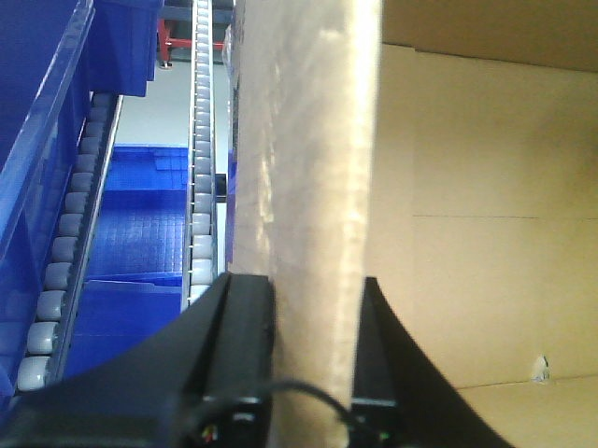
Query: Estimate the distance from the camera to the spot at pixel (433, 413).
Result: Maybe 0.068 m.
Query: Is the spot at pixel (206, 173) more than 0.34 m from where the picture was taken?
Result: yes
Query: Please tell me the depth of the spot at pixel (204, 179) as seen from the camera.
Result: It's 0.650 m away.
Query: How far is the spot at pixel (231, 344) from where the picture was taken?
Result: I'd say 0.086 m.
